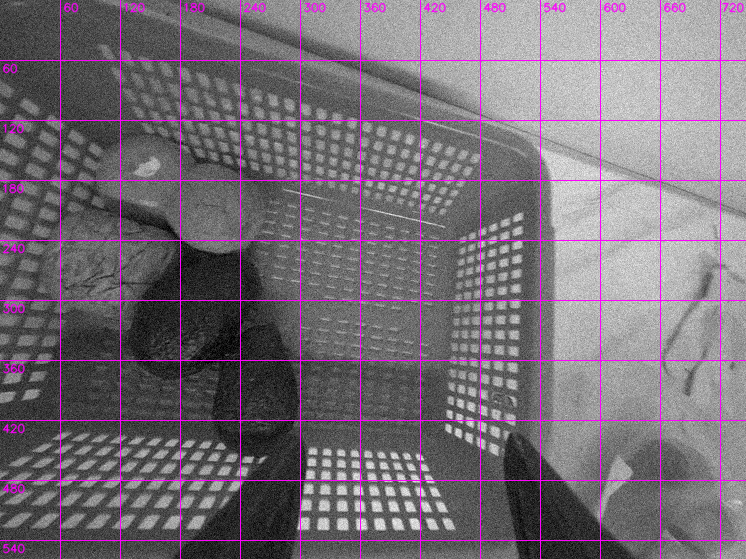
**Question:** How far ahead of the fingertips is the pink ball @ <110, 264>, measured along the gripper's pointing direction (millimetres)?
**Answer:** 115

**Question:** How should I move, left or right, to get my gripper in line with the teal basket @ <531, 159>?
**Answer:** right

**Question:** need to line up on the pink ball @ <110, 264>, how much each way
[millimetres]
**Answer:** left: 179; up: 8

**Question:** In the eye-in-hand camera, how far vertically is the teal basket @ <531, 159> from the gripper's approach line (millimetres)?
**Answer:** up: 55

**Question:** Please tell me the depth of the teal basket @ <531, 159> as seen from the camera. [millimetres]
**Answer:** 231

